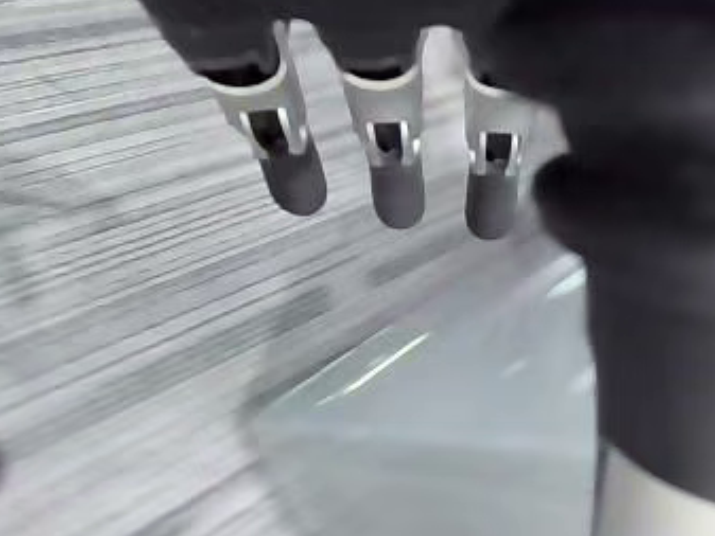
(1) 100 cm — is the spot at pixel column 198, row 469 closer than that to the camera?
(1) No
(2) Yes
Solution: (2) Yes
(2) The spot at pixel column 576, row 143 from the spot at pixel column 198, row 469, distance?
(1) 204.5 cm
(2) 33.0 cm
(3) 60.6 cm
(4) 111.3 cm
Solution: (3) 60.6 cm
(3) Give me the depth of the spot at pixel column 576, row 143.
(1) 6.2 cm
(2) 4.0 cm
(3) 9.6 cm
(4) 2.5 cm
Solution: (1) 6.2 cm
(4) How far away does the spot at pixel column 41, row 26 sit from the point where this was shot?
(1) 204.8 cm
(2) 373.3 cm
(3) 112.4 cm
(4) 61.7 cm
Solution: (4) 61.7 cm
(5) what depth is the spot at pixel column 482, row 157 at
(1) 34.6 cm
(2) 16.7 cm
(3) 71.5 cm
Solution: (2) 16.7 cm
